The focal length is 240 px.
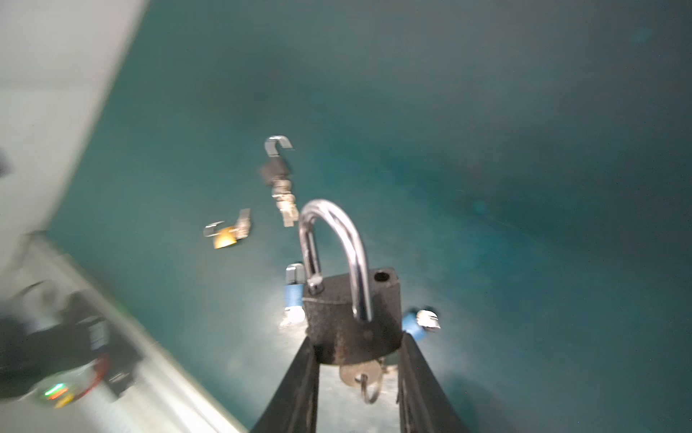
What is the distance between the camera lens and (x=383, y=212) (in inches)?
11.40

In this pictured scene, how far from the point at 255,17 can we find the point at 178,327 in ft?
1.566

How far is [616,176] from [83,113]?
890 millimetres

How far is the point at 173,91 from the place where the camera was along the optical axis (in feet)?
1.460

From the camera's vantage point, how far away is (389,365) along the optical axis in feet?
0.356

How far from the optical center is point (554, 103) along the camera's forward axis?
254 millimetres

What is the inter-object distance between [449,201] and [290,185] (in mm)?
205

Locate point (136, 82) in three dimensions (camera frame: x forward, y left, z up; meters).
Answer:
(0.486, 0.447, 0.235)

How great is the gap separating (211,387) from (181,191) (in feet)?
0.905

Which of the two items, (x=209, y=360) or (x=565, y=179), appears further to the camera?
(x=209, y=360)

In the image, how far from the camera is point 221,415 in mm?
311

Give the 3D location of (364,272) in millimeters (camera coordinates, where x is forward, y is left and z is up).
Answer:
(75, -2, -18)

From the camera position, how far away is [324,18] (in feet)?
1.198

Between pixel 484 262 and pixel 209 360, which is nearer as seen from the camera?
pixel 484 262

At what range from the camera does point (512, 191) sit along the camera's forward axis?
252mm

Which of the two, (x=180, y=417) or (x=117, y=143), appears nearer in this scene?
(x=180, y=417)

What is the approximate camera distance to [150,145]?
440 millimetres

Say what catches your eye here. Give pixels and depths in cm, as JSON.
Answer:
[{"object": "black padlock", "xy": [351, 318], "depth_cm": 7.7}, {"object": "key", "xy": [359, 372], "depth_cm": 8.6}]
